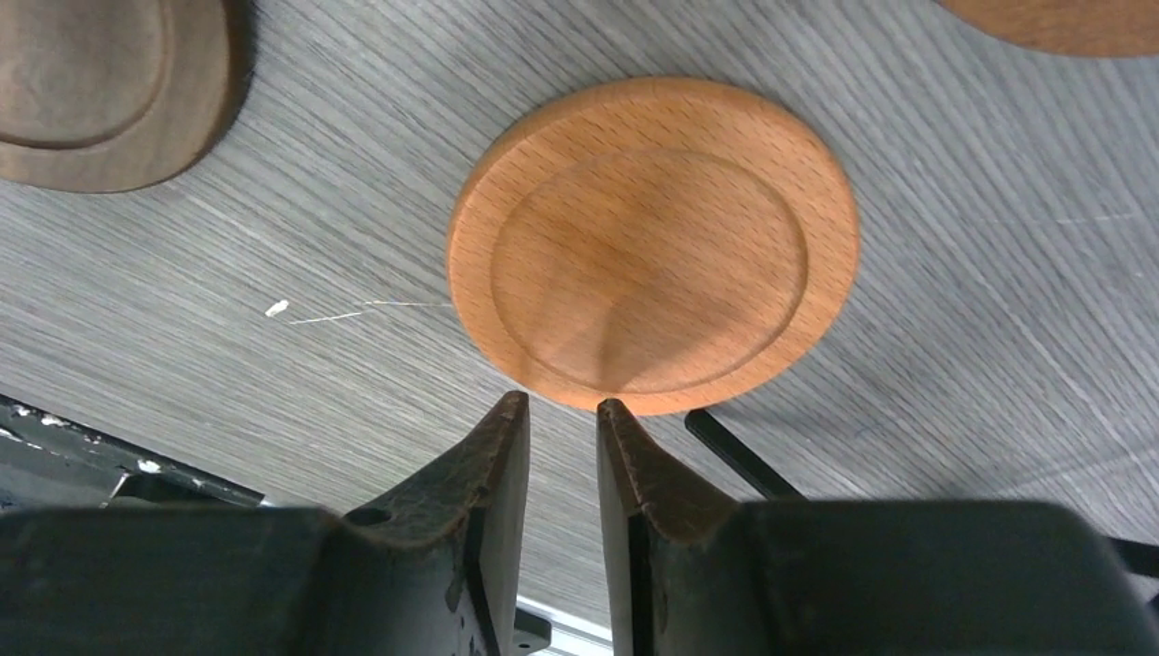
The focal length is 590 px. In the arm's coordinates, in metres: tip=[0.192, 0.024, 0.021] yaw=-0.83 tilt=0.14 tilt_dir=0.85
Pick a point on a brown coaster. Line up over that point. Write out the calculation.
Brown coaster: pixel (653, 242)
Spot straight below the gripper: (561, 383)
Gap right in the picture ~ 0.020 m
Gap up in the picture ~ 0.044 m
Picture right, in the arm's axes = (cos(yaw), sin(yaw)) = (cos(-0.83), sin(-0.83)) = (0.675, -0.738)
Picture up, in the arm's axes = (-sin(yaw), cos(yaw)) = (0.738, 0.675)
Move = gap right * picture right + gap up * picture up = 0.020 * (0.675, -0.738) + 0.044 * (0.738, 0.675) = (0.046, 0.015) m
Target = tip + move = (0.192, 0.024) + (0.046, 0.015) = (0.238, 0.039) m
Length of the move = sqrt(0.046**2 + 0.015**2) = 0.048 m
Already lined up (within 0.02 m)? 0.048 >= 0.02, so no
